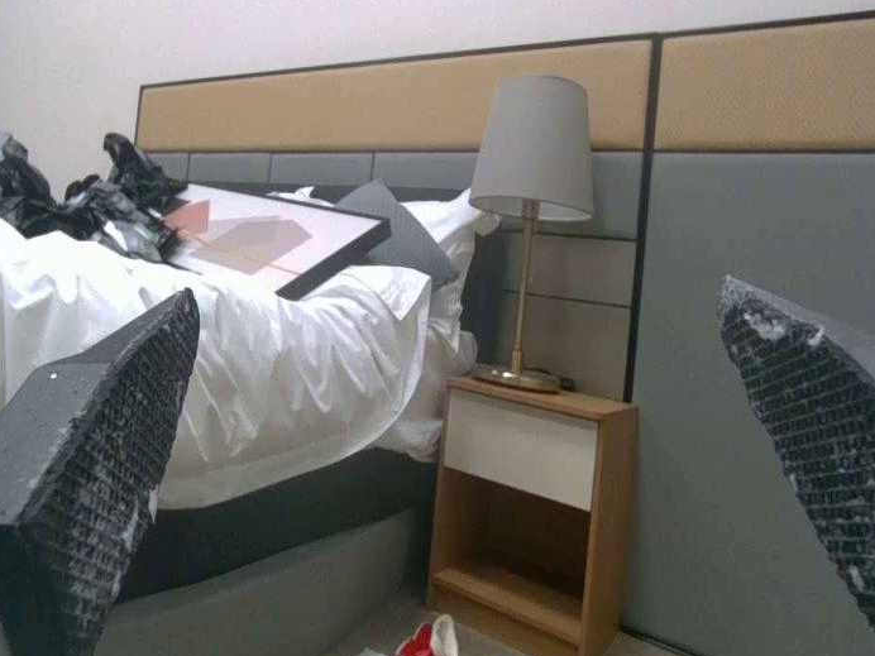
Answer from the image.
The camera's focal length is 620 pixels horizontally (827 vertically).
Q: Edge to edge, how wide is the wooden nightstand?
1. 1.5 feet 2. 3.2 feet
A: 1. 1.5 feet
